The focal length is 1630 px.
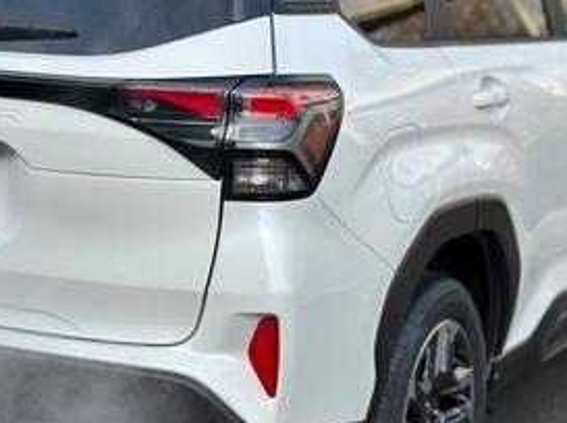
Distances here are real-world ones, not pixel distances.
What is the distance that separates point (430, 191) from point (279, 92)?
62 centimetres

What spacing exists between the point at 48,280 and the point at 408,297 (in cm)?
84

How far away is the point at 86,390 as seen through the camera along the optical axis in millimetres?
3217

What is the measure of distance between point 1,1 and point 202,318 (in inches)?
30.9

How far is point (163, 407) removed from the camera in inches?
126

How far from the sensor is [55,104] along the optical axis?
3207 millimetres

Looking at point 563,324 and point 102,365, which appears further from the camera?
point 563,324

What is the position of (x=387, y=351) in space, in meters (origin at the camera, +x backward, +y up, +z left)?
(-3.60, -0.31, -0.23)

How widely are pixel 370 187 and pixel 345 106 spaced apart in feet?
0.62

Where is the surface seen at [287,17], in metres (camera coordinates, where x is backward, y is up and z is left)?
(-3.36, 0.40, -0.01)

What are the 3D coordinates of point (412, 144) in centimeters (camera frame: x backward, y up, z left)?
(-368, 15, -29)

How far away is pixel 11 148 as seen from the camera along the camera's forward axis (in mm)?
3243

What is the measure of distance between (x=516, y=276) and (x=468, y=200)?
0.48 m

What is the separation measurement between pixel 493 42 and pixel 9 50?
4.96 feet

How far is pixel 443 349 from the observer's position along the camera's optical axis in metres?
3.98

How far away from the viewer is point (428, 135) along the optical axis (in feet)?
12.3

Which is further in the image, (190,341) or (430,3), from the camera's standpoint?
(430,3)

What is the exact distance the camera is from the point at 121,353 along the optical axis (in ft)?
10.6

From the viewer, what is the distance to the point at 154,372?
3.21m

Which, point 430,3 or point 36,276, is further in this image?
point 430,3

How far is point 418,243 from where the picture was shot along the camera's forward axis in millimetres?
3662
